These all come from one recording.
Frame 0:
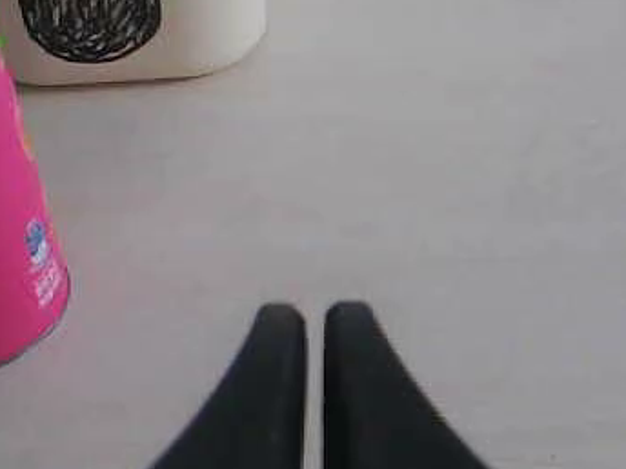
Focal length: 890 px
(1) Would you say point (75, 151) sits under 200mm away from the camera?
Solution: No
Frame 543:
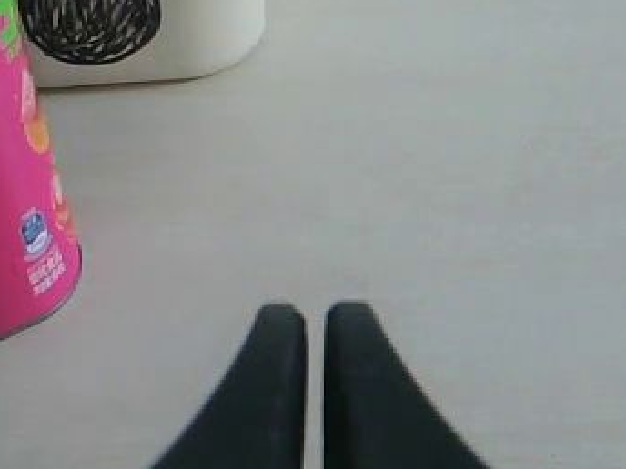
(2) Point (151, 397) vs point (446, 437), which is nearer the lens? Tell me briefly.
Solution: Point (446, 437) is nearer.
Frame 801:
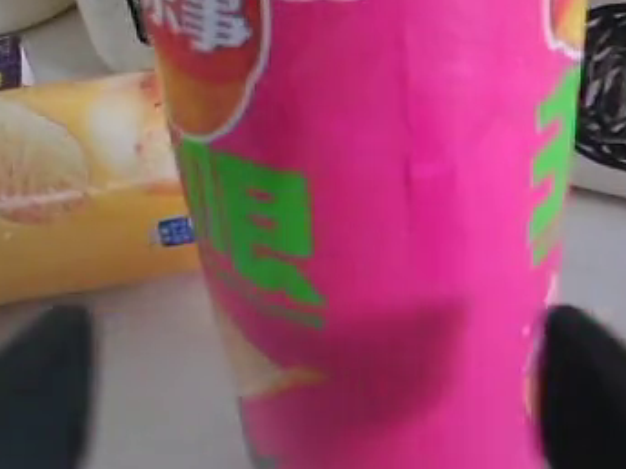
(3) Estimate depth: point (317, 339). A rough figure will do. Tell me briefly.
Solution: 139mm, roughly.
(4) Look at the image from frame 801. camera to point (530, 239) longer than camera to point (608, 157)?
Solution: No
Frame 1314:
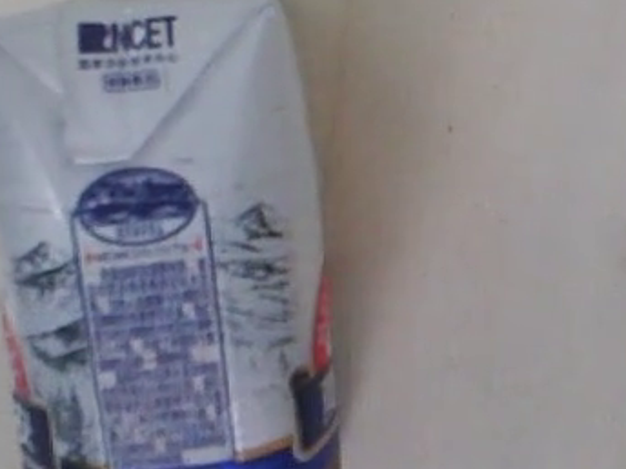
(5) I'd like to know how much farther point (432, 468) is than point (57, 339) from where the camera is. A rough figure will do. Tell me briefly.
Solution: It's 57mm farther away.
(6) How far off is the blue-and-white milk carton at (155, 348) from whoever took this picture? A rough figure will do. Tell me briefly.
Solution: The camera is 127mm from the blue-and-white milk carton at (155, 348).
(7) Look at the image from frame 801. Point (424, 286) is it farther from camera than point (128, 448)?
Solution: No
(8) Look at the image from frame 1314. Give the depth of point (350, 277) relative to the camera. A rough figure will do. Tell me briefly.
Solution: Depth: 176mm.
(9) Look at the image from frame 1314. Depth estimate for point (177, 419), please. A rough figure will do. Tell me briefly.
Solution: Depth: 130mm.
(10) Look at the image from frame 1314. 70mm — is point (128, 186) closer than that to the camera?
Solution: No
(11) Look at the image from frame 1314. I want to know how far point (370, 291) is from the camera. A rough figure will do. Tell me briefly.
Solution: I'd estimate 177mm.
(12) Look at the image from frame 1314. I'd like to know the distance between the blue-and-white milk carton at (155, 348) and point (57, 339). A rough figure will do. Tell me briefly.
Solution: 14mm or so.
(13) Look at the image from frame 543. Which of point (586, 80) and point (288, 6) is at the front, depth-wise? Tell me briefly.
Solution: Closer: point (586, 80)
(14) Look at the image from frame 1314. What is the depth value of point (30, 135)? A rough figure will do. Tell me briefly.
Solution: Around 120mm.
